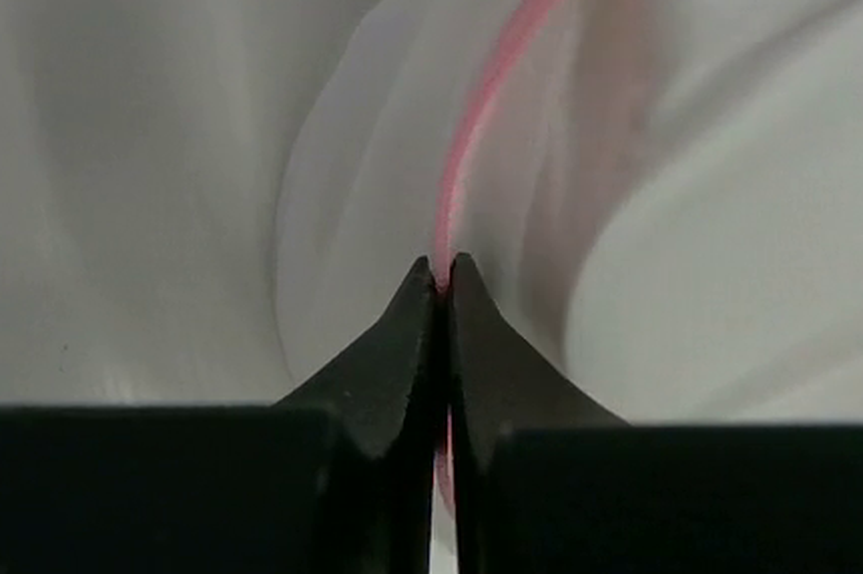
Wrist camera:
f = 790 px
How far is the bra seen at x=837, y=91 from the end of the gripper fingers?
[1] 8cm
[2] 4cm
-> [1] 8cm
